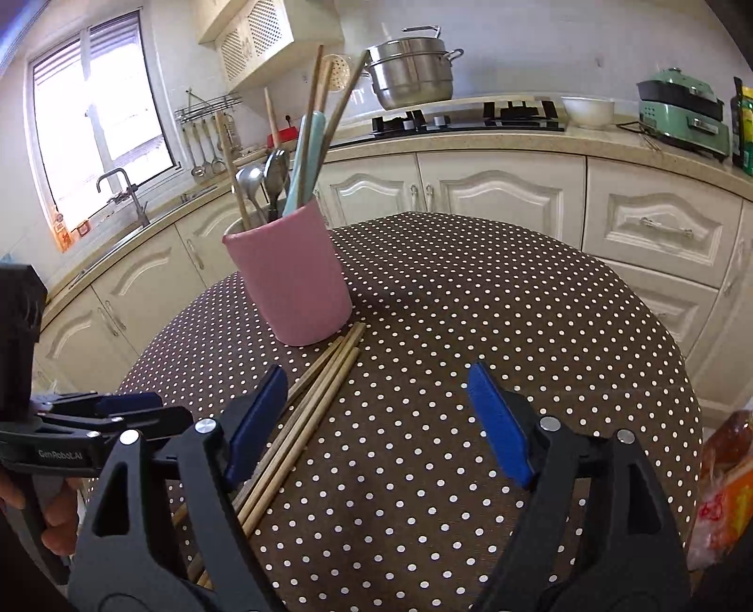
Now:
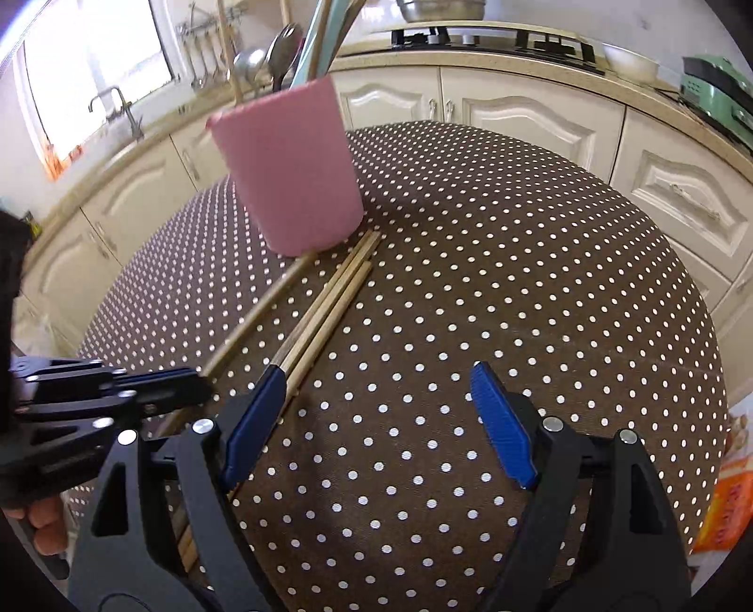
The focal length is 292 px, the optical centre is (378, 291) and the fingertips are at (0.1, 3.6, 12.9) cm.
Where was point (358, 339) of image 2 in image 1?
[351, 406]
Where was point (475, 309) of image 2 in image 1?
[441, 376]
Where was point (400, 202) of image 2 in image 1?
[381, 295]
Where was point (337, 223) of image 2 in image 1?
[330, 317]
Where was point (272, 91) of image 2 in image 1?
[270, 208]
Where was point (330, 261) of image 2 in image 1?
[326, 349]
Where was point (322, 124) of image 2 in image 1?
[312, 240]
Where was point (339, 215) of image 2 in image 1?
[331, 310]
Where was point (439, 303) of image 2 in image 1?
[413, 374]
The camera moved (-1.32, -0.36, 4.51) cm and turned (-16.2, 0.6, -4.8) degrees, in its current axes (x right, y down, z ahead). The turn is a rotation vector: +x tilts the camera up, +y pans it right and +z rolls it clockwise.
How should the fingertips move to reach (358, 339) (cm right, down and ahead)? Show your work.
In image 1: (351, 406)
Lens distortion: too large to triangulate
Estimated depth ≈ 14.4 cm
Right of the camera = (x − centre x) × depth / focal length = (358 − 378) × 14.4 / 292 = -1.0 cm
Down from the camera = (y − centre y) × depth / focal length = (339 − 291) × 14.4 / 292 = 2.4 cm
From the fingertips = (right, down, depth) − fingertips = (-1.0, 2.4, 14.4) − (0.1, 3.6, 12.9) = (-1.1, -1.2, 1.5) cm
Is that point where the fingertips would close? no
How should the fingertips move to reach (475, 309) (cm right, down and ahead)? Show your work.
In image 1: (441, 376)
Lens distortion: small
Corrected for the turn = (441, 376) rotated by (16.2, -0.6, 4.8) degrees = (432, 296)
Disparity in x = 432 − 475 = -43 px
Pixels from centre = 432 − 378 = 54 px
Depth = (focal length × move right − pixels from centre × move ahead) / disparity = (292 × (-1.32) − 54 × 4.51) / (-43) = (-385.44 − 243.54) / (-43) = -628.98 / (-43) = 14.6 cm
Right of the camera ≈ 5.1 cm
Down from the camera ≈ 0.9 cm
From the fingertips = (right, down, depth) − fingertips = (5.1, 0.9, 14.6) − (0.1, 3.6, 12.9) = (5.0, -2.7, 1.7) cm
Is that point where the fingertips would close? no
